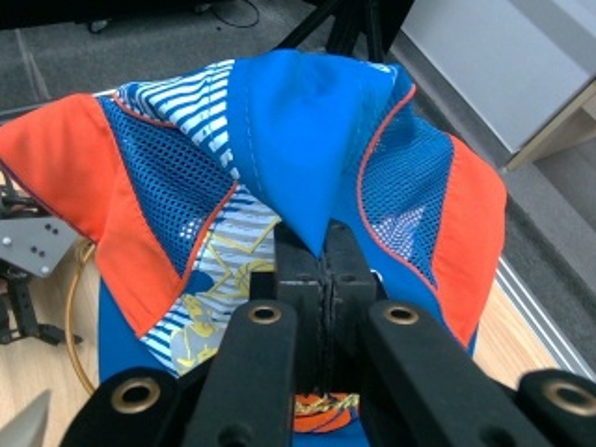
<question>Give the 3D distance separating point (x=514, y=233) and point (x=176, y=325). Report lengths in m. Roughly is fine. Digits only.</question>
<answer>1.5</answer>
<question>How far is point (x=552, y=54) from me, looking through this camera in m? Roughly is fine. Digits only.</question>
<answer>1.3</answer>
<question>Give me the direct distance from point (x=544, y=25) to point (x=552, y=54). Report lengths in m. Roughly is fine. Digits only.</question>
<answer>0.1</answer>
